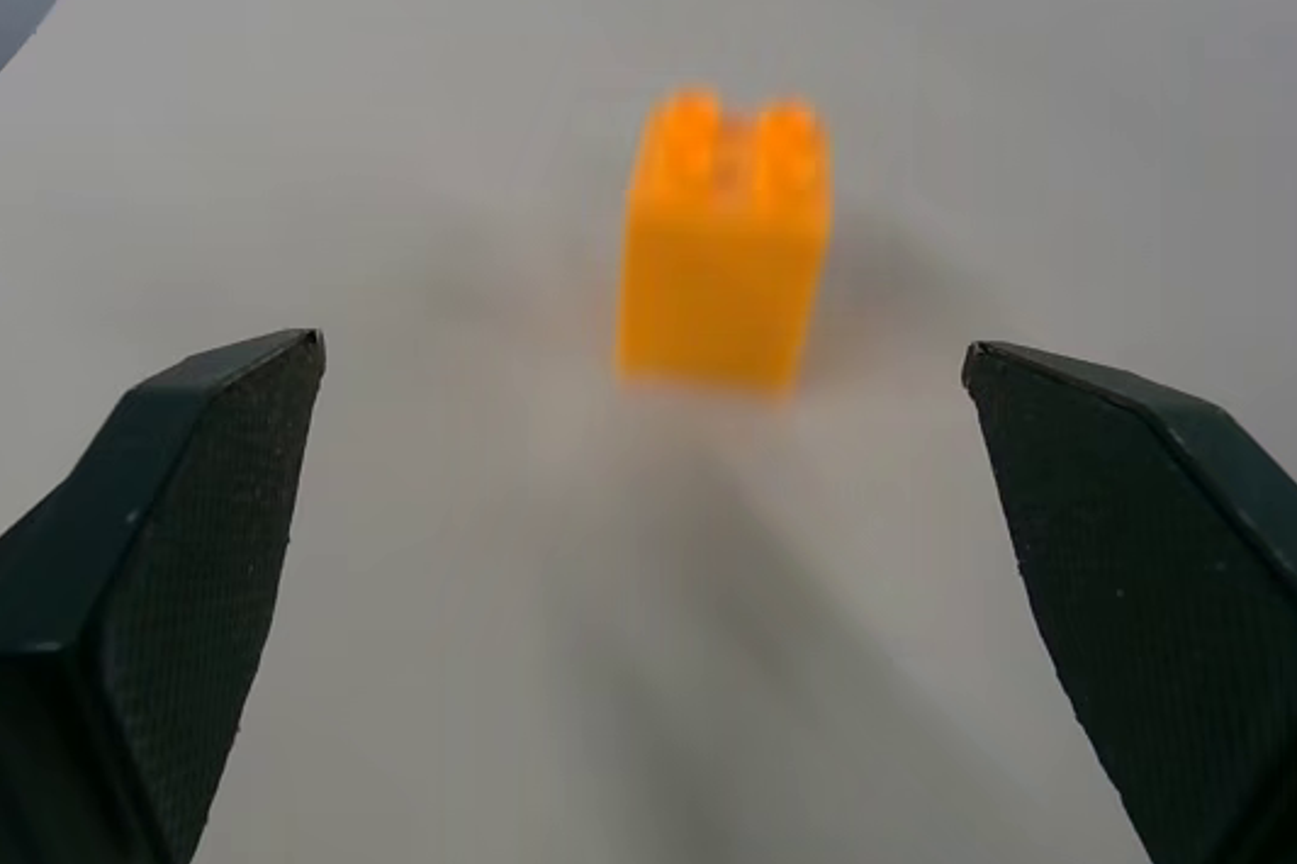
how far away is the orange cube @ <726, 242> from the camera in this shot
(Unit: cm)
Roughly 16.0 cm from the viewpoint.

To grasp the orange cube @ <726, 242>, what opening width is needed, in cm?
Looks like 3.4 cm.

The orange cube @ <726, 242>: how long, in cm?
4.9 cm.

